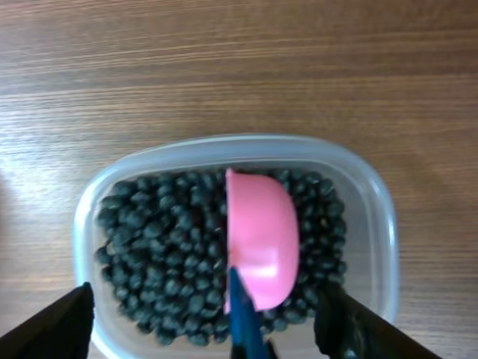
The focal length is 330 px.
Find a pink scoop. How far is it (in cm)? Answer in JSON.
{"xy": [264, 229], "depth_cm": 16.0}
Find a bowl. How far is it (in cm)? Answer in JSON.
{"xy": [257, 151], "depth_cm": 16.2}
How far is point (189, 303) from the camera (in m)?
0.180
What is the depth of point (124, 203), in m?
0.174
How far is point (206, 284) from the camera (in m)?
0.179
